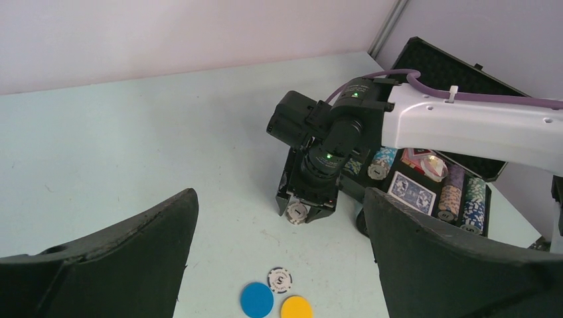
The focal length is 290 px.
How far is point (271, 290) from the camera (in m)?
0.445
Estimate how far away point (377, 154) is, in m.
0.599
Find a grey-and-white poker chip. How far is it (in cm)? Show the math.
Location: (280, 279)
Opposite edges: (280, 267), (280, 293)
Size in the image = 293 - 267 = 26 px
Actual size ≈ 4.0 cm
Distance from the camera = focal length * actual size / size in the image = 290 * 4.0 / 26 = 44.6 cm
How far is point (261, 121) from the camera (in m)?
0.649
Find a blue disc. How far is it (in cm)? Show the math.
Location: (257, 297)
Opposite edges: (240, 300), (273, 300)
Size in the image = 273 - 240 = 33 px
Actual size ≈ 4.9 cm
Distance from the camera = focal length * actual size / size in the image = 290 * 4.9 / 33 = 43.1 cm
